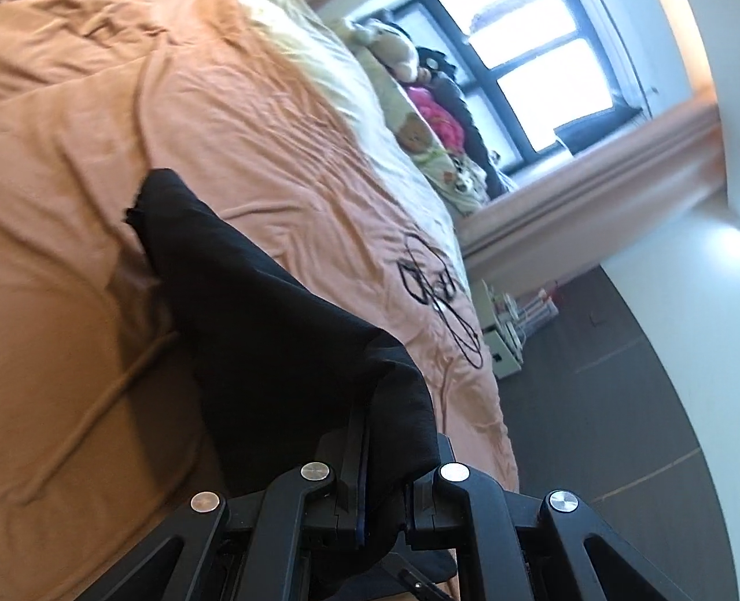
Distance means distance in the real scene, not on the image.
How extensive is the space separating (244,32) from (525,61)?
201.9cm

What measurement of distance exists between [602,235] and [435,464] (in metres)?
1.97

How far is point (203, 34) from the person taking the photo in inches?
19.94

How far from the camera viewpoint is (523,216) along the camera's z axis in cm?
156.4

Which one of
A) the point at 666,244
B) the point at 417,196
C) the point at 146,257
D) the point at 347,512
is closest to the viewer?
the point at 347,512

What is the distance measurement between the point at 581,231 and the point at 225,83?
1.73 m

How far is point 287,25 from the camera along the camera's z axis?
2.508 feet

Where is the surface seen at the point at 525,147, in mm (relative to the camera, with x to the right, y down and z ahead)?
(1103, -1104, 2209)

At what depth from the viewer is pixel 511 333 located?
169.4cm

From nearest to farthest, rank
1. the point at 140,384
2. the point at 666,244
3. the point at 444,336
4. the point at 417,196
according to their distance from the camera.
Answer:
the point at 140,384 < the point at 444,336 < the point at 417,196 < the point at 666,244

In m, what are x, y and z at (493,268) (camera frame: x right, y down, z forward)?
(0.641, -0.168, 1.778)

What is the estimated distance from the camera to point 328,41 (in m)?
0.96

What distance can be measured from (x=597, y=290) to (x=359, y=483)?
2040 mm

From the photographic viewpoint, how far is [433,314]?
76.5 centimetres

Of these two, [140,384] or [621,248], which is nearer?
[140,384]

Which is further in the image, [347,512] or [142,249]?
[142,249]

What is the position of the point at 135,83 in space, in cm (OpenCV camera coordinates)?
(-30.3, -27.9, 32.0)

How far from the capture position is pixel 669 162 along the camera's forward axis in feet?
4.06

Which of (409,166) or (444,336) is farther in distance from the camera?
(409,166)

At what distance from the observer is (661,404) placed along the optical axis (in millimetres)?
1115

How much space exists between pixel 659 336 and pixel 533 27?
6.607 feet

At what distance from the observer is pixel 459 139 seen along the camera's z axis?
1.61m

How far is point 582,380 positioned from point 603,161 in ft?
3.49
